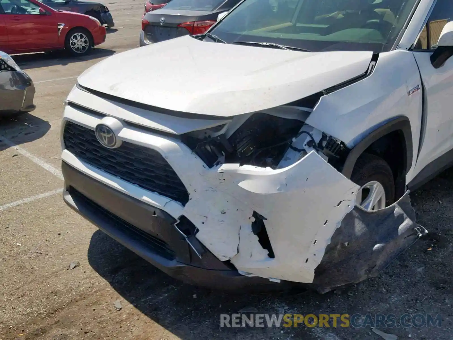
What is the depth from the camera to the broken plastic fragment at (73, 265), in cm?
334.2
